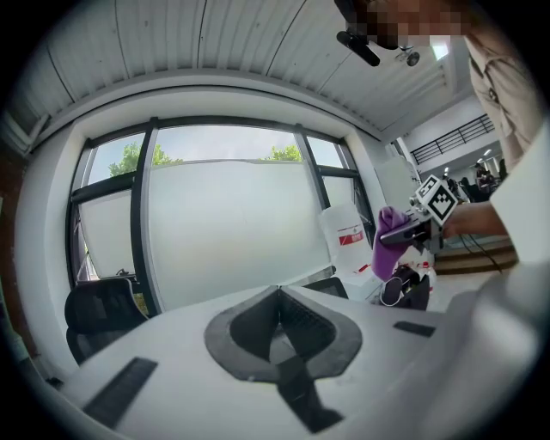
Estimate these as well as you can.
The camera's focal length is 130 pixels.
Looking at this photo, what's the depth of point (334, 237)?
about 794 mm

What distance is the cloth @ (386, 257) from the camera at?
about 256 mm

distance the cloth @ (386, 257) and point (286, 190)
about 1148 mm

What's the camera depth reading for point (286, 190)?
about 1321 mm

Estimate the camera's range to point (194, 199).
about 981 mm

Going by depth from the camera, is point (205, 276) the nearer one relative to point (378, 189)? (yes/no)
yes

